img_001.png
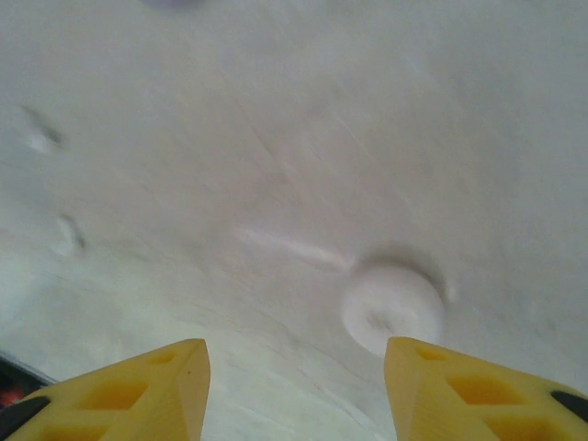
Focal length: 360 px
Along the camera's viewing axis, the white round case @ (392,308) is 16.5 cm out.
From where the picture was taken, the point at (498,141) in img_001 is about 14.2 cm away.
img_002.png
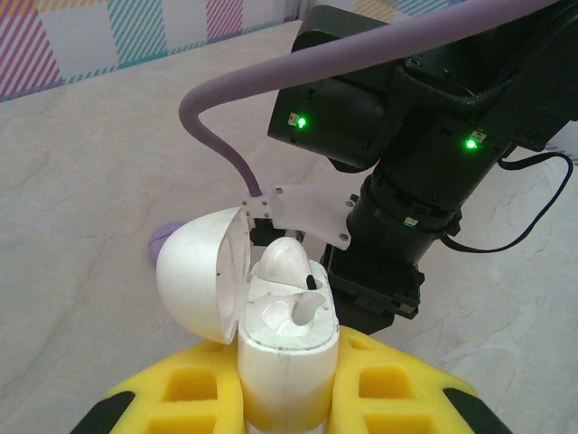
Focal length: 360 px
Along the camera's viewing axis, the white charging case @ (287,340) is 6.2 cm out.
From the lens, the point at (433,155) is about 18.3 cm away.
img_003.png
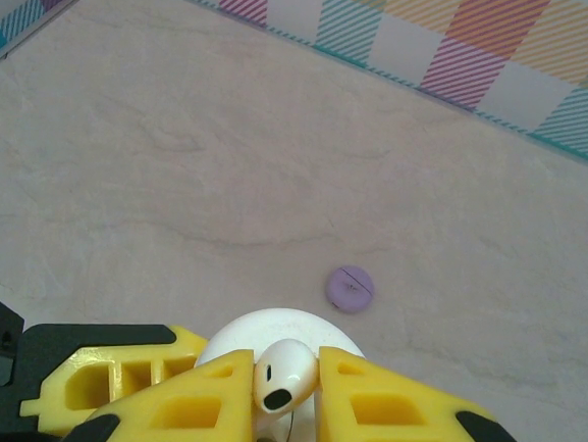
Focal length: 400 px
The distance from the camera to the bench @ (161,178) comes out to 48.1 cm.
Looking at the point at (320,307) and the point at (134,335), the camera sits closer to the point at (134,335).
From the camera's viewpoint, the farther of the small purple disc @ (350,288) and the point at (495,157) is the point at (495,157).
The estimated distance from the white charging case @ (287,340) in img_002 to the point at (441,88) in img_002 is 14.3 cm.
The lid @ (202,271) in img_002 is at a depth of 6.4 cm.
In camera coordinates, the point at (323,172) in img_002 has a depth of 44.1 cm.
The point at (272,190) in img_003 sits 48.9 cm from the camera.
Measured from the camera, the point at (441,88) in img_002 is 15.9 cm away.
